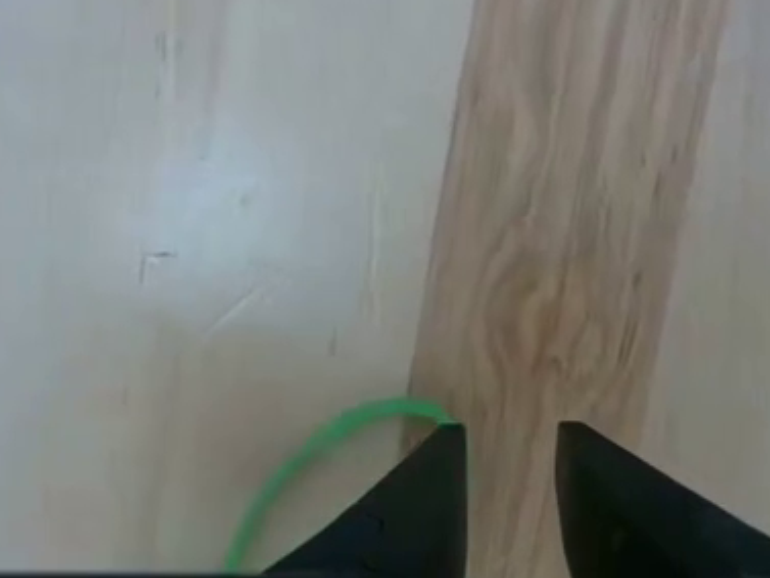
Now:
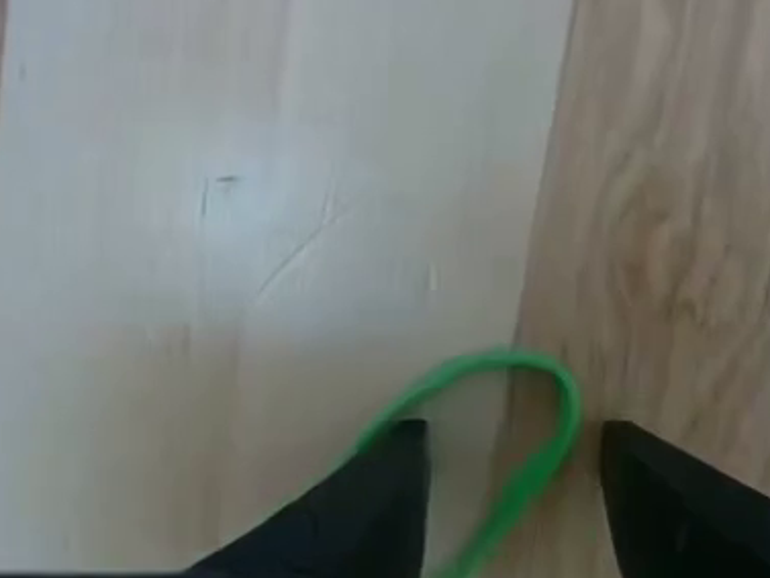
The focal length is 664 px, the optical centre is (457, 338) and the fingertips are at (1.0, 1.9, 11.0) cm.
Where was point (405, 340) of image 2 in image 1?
[315, 391]
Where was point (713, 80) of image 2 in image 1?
[574, 174]
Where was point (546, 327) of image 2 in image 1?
[435, 381]
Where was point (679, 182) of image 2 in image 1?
[546, 258]
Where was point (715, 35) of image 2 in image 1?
[575, 138]
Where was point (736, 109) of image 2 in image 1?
[593, 197]
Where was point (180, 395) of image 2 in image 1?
[124, 432]
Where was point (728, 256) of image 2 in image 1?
[588, 319]
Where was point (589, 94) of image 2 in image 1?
[469, 187]
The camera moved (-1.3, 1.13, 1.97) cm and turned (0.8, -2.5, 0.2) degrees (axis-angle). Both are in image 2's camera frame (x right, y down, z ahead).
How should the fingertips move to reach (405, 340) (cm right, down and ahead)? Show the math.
In image 1: (315, 391)
Lens distortion: small
Corrected for the turn = (315, 391) rotated by (-0.8, 2.5, -0.2) degrees = (345, 400)
Disparity in x = 345 - 405 = -60 px
Pixels from centre = 345 - 457 = -112 px
Depth = (focal length · move right - pixels from centre · move ahead) / disparity = (664 · (-1.3) - (-112) · 1.97) / (-60) = (-863.2 - (-220.64)) / (-60) = -642.56 / (-60) = 10.7 cm
Right of the camera = (x - centre x) · depth / focal length = (405 - 457) · 10.7 / 664 = -0.8 cm
Down from the camera = (y - centre y) · depth / focal length = (340 - 338) · 10.7 / 664 = 0.0 cm
Offset = (right, down, depth) - fingertips = (-0.8, 0.0, 10.7) - (1.0, 1.9, 11.0) = (-1.8, -1.9, -0.3) cm
Would the fingertips close on that exact spot? no
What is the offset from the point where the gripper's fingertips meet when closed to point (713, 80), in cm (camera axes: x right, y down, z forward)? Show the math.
In image 1: (574, 174)
Lens distortion: small
Corrected for the turn = (574, 174) rotated by (-0.8, 2.5, -0.2) degrees = (603, 182)
Disparity in x = 603 - 713 = -110 px
Pixels from centre = 603 - 457 = 146 px
Depth = (focal length · move right - pixels from centre · move ahead) / disparity = (664 · (-1.3) - 146 · 1.97) / (-110) = (-863.2 - 287.62) / (-110) = -1150.82 / (-110) = 10.5 cm
Right of the camera = (x - centre x) · depth / focal length = (713 - 457) · 10.5 / 664 = 4.0 cm
Down from the camera = (y - centre y) · depth / focal length = (80 - 338) · 10.5 / 664 = -4.1 cm
Offset = (right, down, depth) - fingertips = (4.0, -4.1, 10.5) - (1.0, 1.9, 11.0) = (3.0, -6.0, -0.5) cm
Would the fingertips close on that exact spot? no
